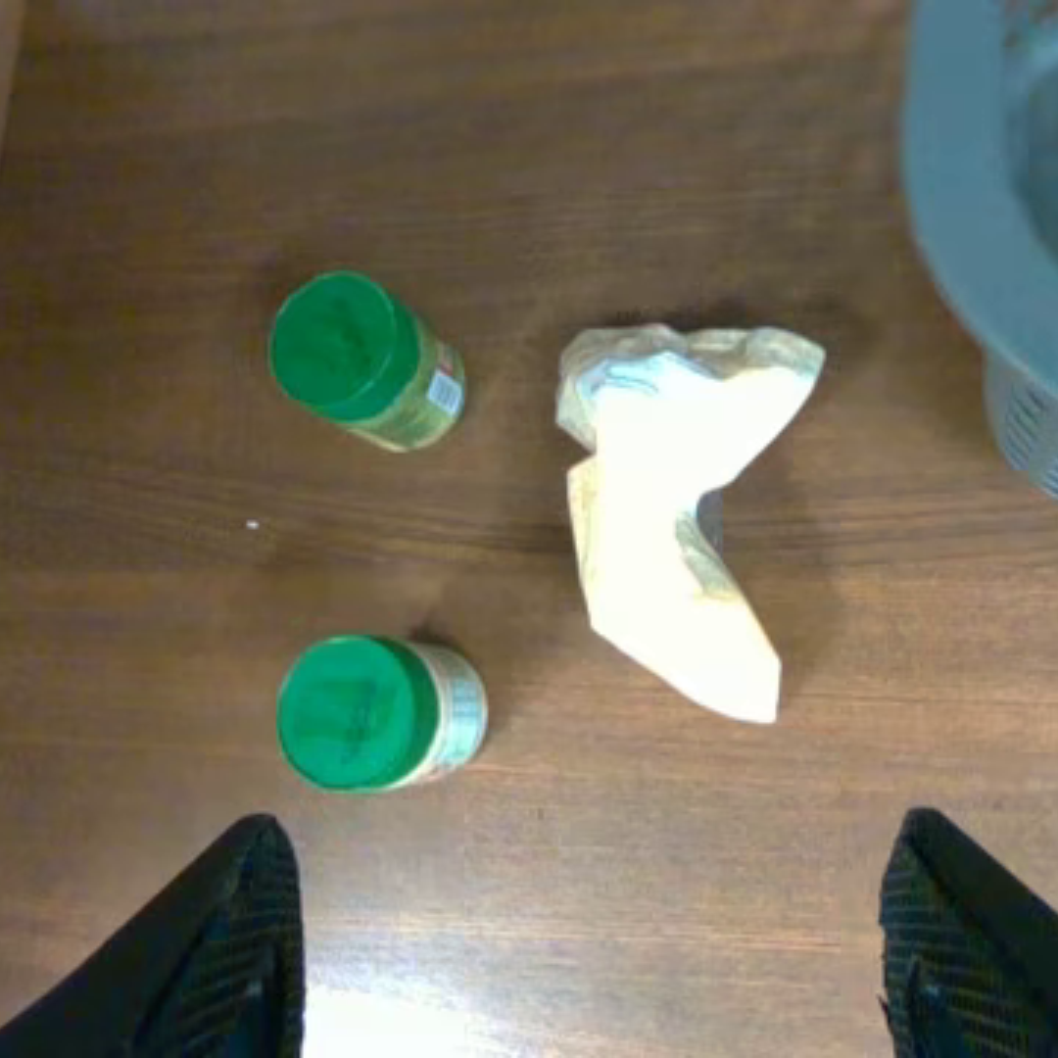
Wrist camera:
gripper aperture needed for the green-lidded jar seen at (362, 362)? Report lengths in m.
~0.061 m
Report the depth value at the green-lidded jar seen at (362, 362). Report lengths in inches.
~17.1 in
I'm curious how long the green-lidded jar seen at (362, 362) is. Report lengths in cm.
~9.7 cm
